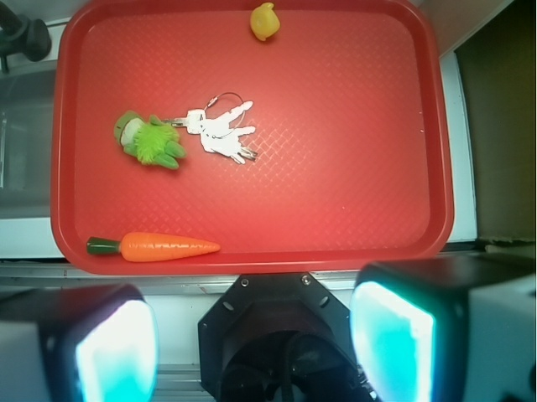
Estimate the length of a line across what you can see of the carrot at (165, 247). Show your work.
Real size ≈ 12.7 cm
Edge pixels: (86, 247), (219, 247)
Apparent size = 219 − 86 = 133 px
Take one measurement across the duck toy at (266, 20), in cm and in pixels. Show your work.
Real size ≈ 3.0 cm
Edge pixels: (250, 27), (277, 17)
Apparent size = √((277 − 250)² + (27 − 17)²) = 29 px
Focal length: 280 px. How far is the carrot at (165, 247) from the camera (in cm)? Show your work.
Distance from the camera = focal length × real size / apparent size = 280 × 12.7 / 133 = 26.7 cm
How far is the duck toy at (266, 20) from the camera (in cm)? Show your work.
Distance from the camera = focal length × real size / apparent size = 280 × 3.0 / 29 = 29.0 cm
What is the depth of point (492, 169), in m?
0.27
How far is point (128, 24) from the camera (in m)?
0.29
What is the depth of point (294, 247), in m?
0.28
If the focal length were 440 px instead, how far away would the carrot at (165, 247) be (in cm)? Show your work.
Distance from the camera = focal length × real size / apparent size = 440 × 12.7 / 133 = 42.0 cm
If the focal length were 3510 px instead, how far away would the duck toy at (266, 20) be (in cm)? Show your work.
Distance from the camera = focal length × real size / apparent size = 3510 × 3.0 / 29 = 363.1 cm
